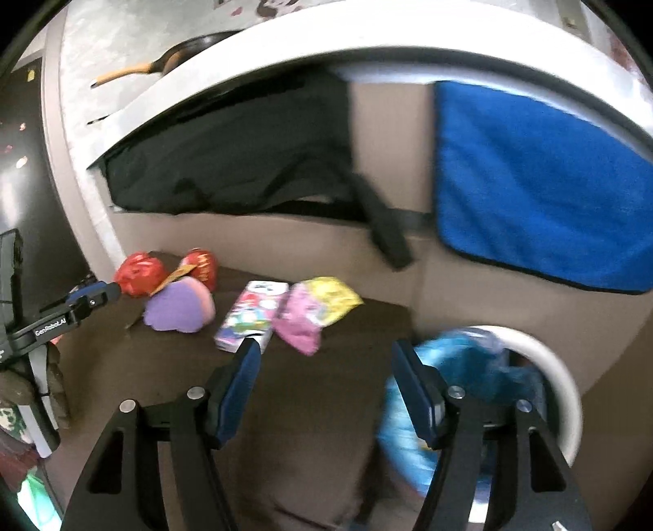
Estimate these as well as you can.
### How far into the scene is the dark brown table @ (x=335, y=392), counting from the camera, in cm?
22.9 cm.

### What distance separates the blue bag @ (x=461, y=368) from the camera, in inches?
10.5 in.

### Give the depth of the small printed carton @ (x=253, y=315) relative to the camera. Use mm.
289 mm.

